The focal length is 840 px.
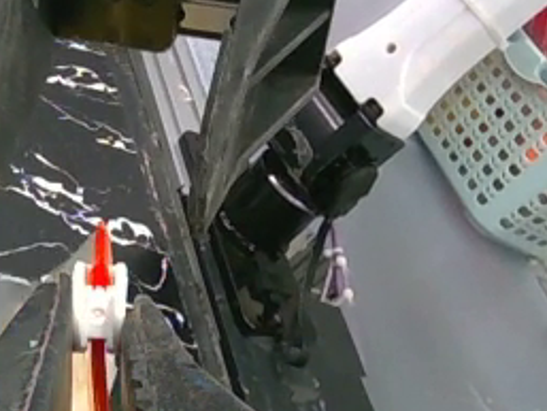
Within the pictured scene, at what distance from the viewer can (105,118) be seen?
638mm

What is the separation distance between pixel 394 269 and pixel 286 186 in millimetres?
224

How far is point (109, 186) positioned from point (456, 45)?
0.799 ft

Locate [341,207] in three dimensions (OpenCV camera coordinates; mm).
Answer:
(44, 1, 594)

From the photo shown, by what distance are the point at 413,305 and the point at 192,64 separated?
0.298 metres

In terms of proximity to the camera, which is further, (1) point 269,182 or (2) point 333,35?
(2) point 333,35

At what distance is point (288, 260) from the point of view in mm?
646

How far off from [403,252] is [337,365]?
22.8 centimetres

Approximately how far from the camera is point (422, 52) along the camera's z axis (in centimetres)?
54.2

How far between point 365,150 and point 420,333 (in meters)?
0.235

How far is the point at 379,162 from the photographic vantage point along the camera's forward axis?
58.4cm

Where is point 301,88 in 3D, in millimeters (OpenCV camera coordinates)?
(7, -34, 246)

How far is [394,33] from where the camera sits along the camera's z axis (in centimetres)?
54.8

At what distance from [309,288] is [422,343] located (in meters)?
0.135

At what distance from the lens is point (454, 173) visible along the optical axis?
3.252 feet

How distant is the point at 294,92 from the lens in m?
0.245

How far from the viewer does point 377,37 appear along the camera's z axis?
1.817 ft

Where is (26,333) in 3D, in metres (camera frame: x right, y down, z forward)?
(-0.035, 0.018, 0.115)

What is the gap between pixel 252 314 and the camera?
1.902 feet
